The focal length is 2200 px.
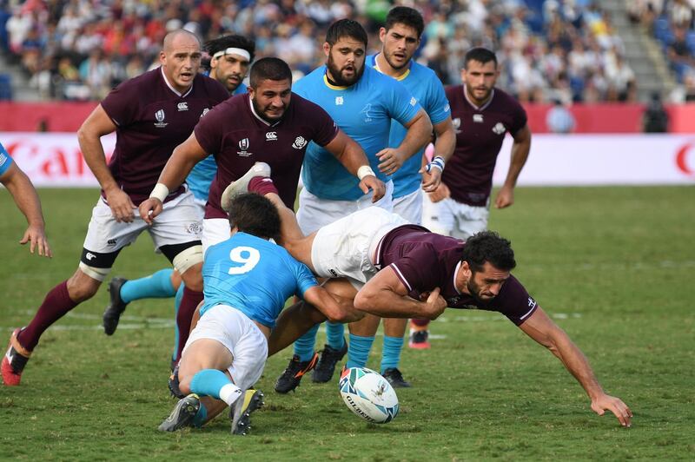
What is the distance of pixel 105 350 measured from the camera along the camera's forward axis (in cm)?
1902

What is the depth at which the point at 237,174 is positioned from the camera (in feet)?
49.5

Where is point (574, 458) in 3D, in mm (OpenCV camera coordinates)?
(1147, 1147, 11117)

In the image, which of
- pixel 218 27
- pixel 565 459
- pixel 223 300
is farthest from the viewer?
pixel 218 27

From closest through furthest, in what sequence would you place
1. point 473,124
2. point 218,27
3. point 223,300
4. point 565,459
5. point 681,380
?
point 565,459, point 223,300, point 681,380, point 473,124, point 218,27

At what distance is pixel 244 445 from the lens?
11.7m

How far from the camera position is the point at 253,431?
41.2 ft

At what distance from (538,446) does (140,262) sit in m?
18.4

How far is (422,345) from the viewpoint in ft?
64.5

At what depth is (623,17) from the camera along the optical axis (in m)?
69.9

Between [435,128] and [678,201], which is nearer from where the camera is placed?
[435,128]

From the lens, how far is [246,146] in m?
14.8

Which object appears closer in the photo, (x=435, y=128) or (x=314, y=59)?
(x=435, y=128)

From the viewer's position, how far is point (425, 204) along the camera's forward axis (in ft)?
68.6

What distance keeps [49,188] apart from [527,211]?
34.6 ft

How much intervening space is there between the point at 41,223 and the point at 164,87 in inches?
101

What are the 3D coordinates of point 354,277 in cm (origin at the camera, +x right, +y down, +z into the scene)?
(4, 30, 1401)

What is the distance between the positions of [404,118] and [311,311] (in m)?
2.76

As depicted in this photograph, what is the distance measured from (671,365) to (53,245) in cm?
1630

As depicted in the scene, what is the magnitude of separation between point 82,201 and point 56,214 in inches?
165

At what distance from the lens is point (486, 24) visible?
2454 inches

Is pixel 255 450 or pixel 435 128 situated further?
pixel 435 128

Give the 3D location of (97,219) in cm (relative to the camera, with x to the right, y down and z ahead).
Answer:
(-186, -9, 1637)
